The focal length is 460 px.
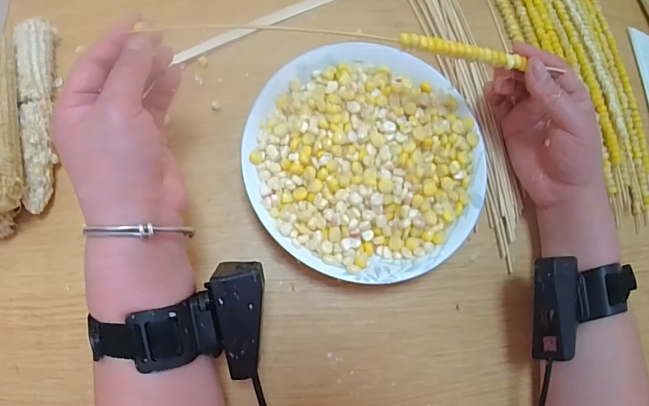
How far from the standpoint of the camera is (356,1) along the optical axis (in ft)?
1.318

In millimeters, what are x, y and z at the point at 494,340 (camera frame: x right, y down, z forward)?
(142, 103, 342)

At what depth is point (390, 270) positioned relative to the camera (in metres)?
0.319

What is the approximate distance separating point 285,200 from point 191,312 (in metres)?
0.106

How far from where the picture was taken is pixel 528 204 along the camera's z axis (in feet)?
1.190

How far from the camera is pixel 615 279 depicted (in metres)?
0.291

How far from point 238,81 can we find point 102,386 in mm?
262

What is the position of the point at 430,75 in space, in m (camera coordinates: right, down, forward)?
(0.088, -0.101, 0.352)

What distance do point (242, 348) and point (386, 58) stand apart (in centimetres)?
24.3

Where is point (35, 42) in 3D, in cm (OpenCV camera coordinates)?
(-25.2, -15.9, 34.5)

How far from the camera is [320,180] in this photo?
1.062 feet

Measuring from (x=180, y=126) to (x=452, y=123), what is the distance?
21.6 centimetres

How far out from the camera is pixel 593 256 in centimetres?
29.6

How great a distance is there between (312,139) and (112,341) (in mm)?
193

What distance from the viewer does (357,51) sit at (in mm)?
354

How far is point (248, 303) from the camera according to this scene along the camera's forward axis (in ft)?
0.864

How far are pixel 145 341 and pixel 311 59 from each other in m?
0.240

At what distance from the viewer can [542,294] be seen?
0.931 feet
